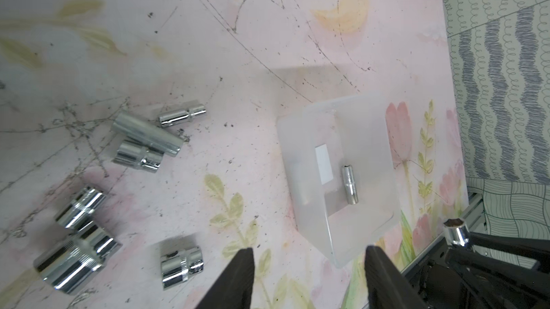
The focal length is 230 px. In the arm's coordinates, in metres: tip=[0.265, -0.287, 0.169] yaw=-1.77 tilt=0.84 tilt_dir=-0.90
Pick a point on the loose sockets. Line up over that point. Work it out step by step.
Loose sockets: at (182, 265)
Where the gripper would land: (215, 207)
Gap right in the picture ≈ -0.028 m
Gap up in the picture ≈ -0.036 m
Picture right, in the arm's axes = (cos(yaw), sin(yaw)) = (cos(-1.77), sin(-1.77)) = (-0.198, -0.980)
Picture up, in the arm's axes = (-sin(yaw), cos(yaw)) = (0.980, -0.198)
Move = gap right × picture right + gap up × picture up = -0.028 × (-0.198, -0.980) + (-0.036) × (0.980, -0.198) = (-0.030, 0.035) m
Target = tip + move = (0.265, -0.287) + (-0.030, 0.035) = (0.235, -0.252) m
Length of the move = √((-0.030)² + 0.035²) = 0.046 m
Lined up before the move (within 0.02 m)? 0.046 ≥ 0.02, so no
